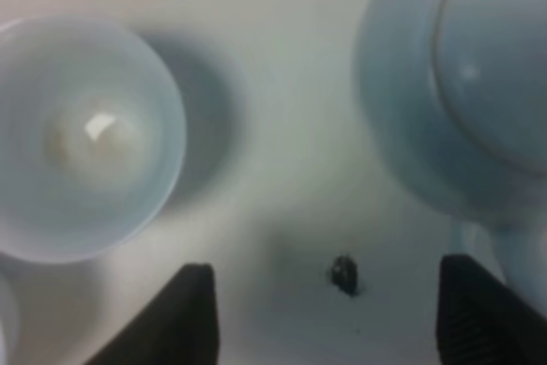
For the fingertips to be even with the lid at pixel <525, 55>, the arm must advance 6.7 centimetres.
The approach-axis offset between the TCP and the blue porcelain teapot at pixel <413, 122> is 6.2 centimetres.
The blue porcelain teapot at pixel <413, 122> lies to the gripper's right.
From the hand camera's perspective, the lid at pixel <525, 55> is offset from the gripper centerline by 3.4 centimetres up.
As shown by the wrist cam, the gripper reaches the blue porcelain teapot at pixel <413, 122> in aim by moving up.
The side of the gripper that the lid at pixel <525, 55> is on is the right.
